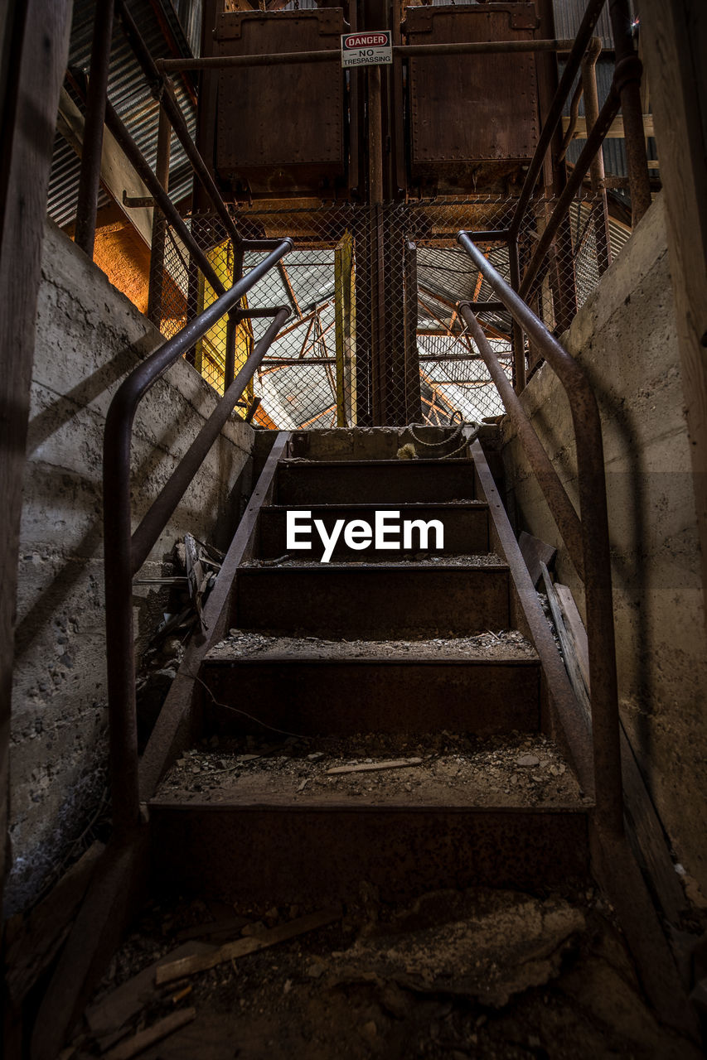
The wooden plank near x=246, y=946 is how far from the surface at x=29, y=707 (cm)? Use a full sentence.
The real-world distance between the surface at x=29, y=707 and the wooden plank near x=246, y=946 is approximately 52.7 cm.
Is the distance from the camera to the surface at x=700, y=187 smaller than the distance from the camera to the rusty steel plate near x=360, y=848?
yes
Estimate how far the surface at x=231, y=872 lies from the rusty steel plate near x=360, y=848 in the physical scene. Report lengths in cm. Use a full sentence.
The estimated distance from the surface at x=231, y=872 to the rusty steel plate near x=360, y=848 is 23.4 cm.
